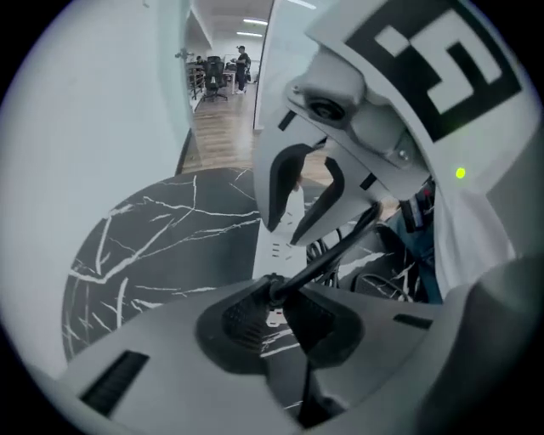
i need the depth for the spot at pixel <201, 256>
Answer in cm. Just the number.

14.3

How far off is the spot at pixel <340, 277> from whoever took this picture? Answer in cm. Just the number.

15.7

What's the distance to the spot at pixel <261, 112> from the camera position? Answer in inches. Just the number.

59.3

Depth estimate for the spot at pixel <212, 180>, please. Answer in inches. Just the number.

8.1

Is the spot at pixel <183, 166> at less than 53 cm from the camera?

nope

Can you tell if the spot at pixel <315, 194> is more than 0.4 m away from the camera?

nope

